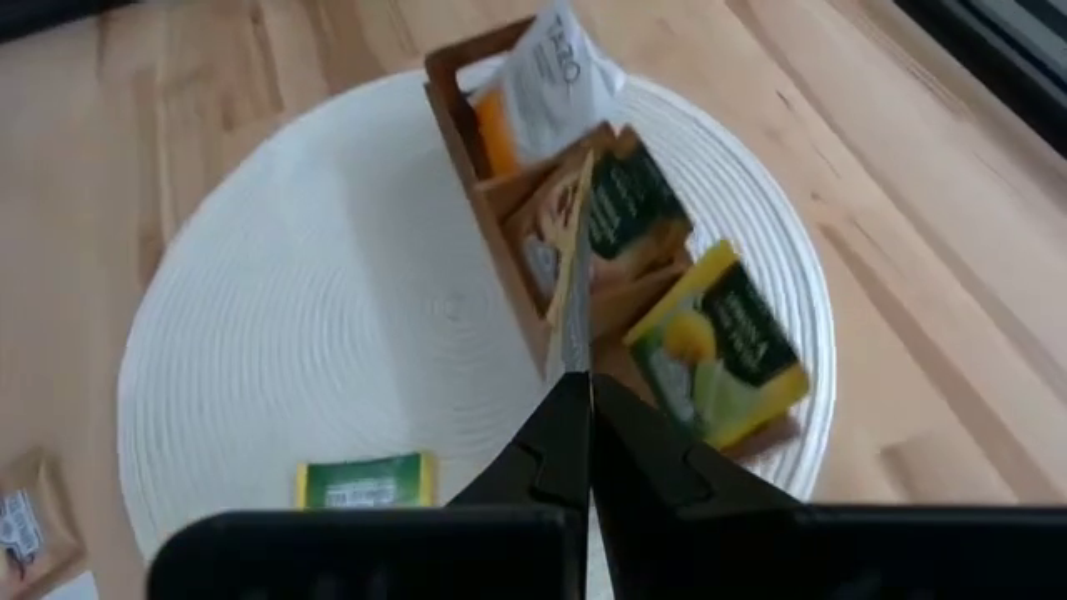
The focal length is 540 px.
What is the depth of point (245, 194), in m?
0.34
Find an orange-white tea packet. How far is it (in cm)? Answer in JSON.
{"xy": [42, 549], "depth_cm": 25.0}
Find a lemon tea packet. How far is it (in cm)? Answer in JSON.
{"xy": [384, 482], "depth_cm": 24.8}
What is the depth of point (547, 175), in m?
0.27
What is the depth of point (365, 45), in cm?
38.9
